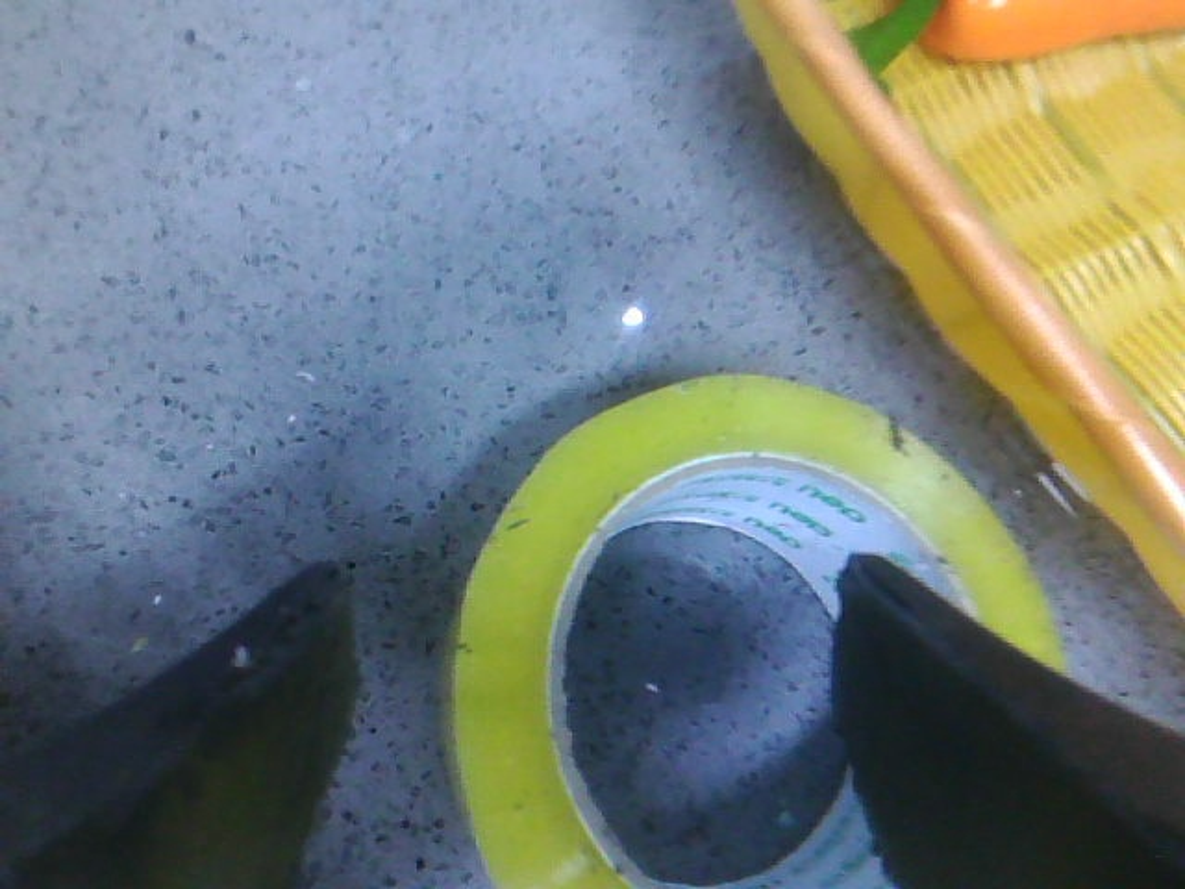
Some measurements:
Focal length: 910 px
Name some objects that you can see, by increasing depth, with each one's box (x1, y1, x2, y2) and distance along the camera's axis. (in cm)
- yellow tape roll: [454, 376, 1061, 889]; 17.4 cm
- yellow plastic basket: [737, 0, 1185, 613]; 24.4 cm

